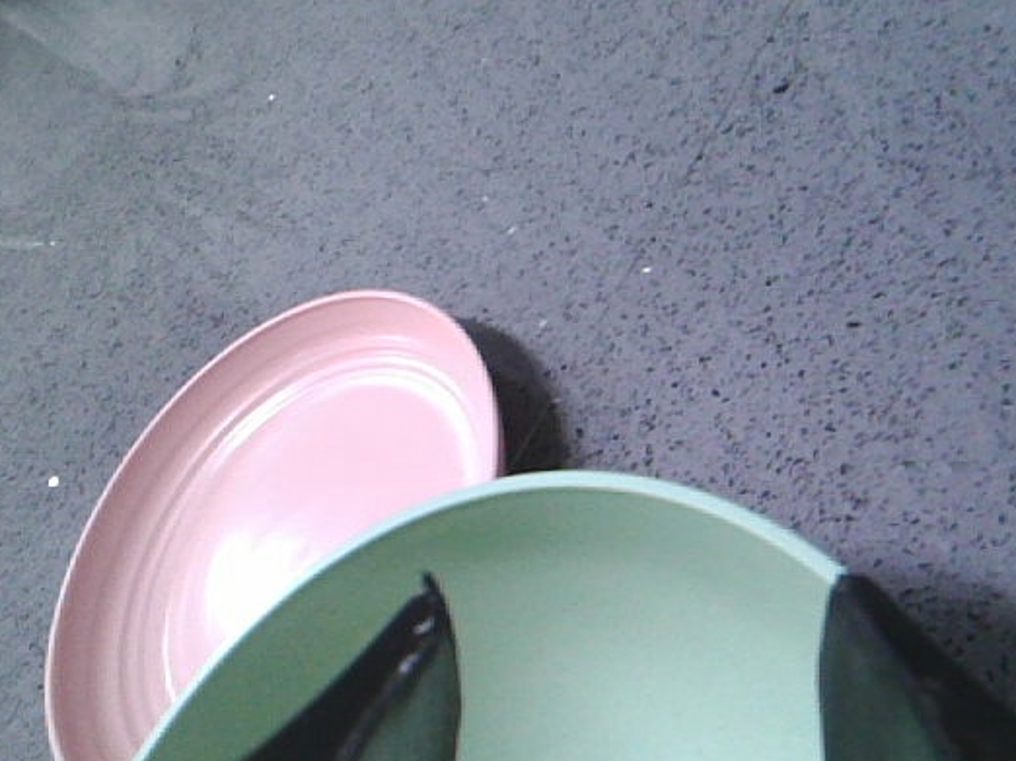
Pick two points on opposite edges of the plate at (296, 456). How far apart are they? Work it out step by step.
Actual size ≈ 19.7 cm
Edges: (45, 679), (460, 328)
Size in pixels = sqrt((460 - 45)^2 + (679 - 328)^2) = 544 px
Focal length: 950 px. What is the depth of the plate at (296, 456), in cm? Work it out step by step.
Depth = focal length * actual size / size in pixels = 950 * 19.7 / 544 = 34.4 cm
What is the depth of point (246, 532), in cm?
36.3
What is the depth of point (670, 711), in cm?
20.9
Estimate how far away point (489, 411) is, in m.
0.300
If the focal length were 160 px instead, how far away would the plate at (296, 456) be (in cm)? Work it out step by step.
Depth = focal length * actual size / size in pixels = 160 * 19.7 / 544 = 5.8 cm
